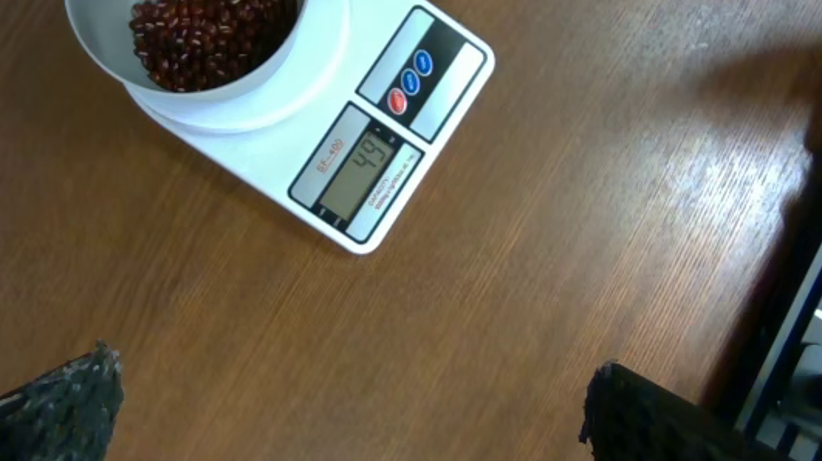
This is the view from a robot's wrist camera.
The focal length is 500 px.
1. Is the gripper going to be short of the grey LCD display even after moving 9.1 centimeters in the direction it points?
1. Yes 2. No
1
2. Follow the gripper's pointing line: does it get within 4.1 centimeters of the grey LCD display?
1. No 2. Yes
2
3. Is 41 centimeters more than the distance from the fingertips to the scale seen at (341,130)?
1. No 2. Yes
2
